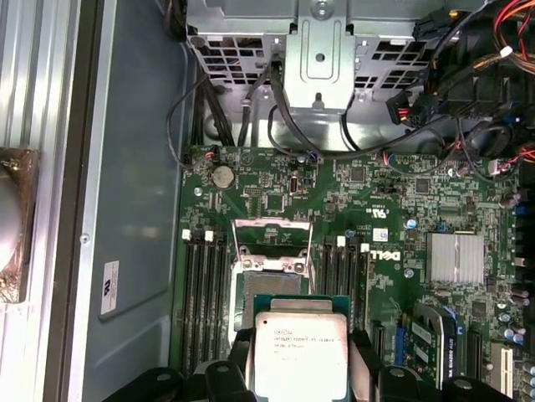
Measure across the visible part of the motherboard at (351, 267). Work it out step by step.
Physical size ~ 30.2 cm
Opposite edges: (176, 256), (513, 278)
Size in pixels = sqrt((513 - 176)**2 + (278 - 256)**2) = 338 px
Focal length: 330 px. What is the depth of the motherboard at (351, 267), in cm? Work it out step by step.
Depth = focal length * physical size / size in pixels = 330 * 30.2 / 338 = 29.5 cm
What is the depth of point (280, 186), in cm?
30.6
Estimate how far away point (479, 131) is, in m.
0.283
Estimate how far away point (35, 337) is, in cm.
33.4
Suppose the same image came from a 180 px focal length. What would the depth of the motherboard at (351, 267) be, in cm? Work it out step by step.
Depth = focal length * physical size / size in pixels = 180 * 30.2 / 338 = 16.1 cm
